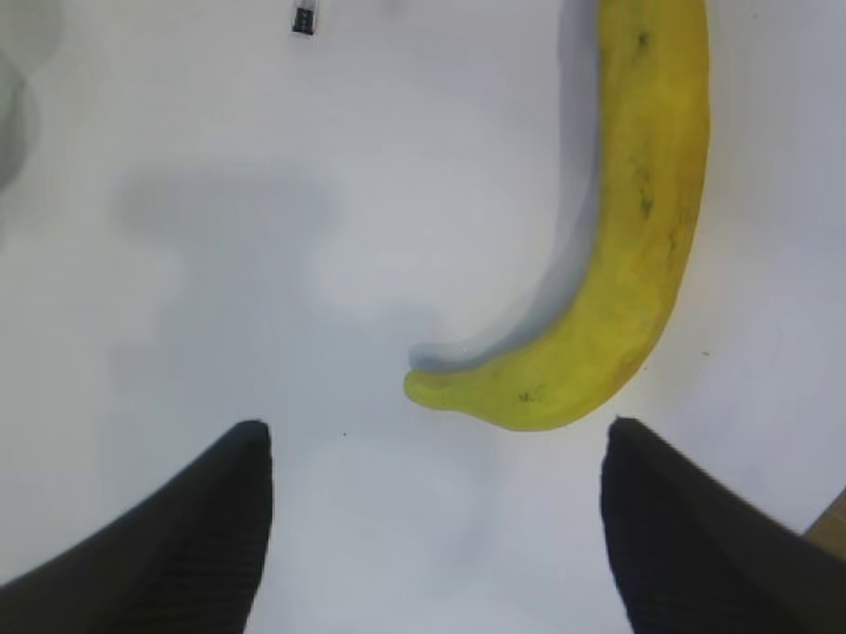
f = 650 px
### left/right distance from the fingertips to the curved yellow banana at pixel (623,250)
6.1 cm right.

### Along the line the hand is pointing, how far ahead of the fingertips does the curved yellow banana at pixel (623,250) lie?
Approx. 10.3 cm.

